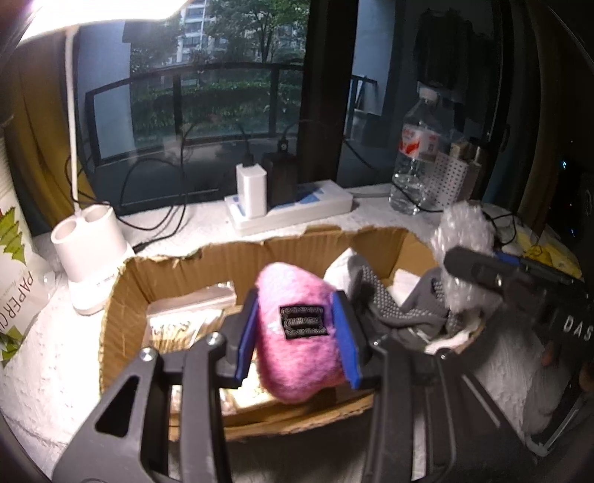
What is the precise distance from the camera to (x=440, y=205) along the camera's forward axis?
399 mm

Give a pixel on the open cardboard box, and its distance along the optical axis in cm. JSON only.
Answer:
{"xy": [178, 260], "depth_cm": 15.7}

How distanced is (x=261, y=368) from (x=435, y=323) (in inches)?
4.83

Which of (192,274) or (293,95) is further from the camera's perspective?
(293,95)

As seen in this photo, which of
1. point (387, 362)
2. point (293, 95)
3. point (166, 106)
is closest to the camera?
point (387, 362)

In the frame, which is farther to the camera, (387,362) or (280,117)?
(280,117)

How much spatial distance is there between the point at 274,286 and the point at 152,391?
0.075 m

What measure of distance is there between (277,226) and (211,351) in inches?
9.41

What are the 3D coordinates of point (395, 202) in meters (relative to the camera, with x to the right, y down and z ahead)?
(0.179, -0.066, 0.376)

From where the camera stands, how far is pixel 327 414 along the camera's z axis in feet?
0.265

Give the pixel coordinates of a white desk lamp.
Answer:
(89, 253)

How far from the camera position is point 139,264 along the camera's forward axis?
0.146 metres

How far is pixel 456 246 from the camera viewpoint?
0.109m

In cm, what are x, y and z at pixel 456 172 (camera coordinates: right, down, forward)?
(30.8, -12.7, 34.0)

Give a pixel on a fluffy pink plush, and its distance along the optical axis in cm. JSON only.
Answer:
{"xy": [297, 357], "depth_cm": 8.9}

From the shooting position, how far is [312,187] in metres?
0.362

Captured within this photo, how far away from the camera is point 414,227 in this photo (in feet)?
1.108

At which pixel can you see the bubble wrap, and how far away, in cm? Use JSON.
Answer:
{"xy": [464, 230], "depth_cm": 11.3}

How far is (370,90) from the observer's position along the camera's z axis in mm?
1722

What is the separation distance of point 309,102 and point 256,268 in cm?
35.1

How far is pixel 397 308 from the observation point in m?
0.161
